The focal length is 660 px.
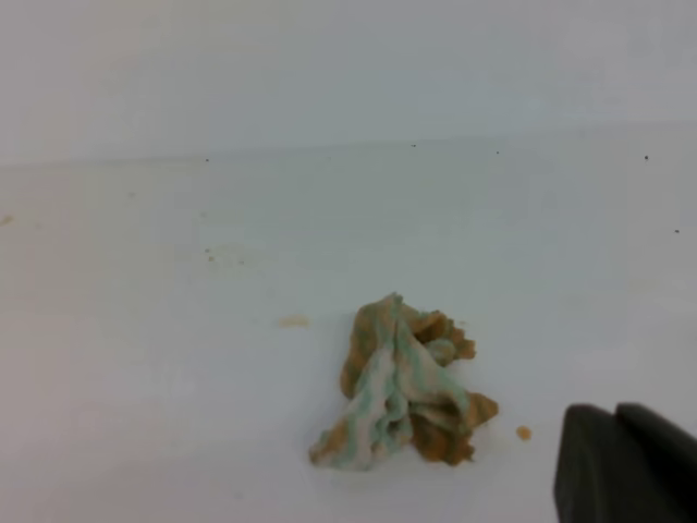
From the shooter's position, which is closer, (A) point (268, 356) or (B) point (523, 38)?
(A) point (268, 356)

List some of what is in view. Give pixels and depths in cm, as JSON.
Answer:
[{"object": "small tan drop", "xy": [524, 432], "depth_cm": 33.3}, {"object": "rag", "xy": [402, 386], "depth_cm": 31.8}, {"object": "white table", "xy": [163, 359], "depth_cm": 37.2}]

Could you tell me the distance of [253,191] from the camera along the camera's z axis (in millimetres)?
511

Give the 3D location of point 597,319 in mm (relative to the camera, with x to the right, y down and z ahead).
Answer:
(155, 23, 398)

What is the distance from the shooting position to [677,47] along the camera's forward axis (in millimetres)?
550

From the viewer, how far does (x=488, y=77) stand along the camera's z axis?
1.809 feet

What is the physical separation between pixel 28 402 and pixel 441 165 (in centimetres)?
34.6

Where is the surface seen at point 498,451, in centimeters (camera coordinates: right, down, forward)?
(7.8, 8.3, 32.3)

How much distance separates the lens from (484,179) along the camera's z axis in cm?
51.9

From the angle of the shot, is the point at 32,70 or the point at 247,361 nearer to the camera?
the point at 247,361

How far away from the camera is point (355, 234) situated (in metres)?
0.464

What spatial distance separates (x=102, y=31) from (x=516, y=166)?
33.6 centimetres

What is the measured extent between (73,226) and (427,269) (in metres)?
0.253

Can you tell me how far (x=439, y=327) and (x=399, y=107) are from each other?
0.832ft

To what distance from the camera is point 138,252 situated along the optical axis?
1.483ft

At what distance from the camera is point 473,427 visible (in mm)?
321

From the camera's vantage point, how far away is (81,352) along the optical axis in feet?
1.243
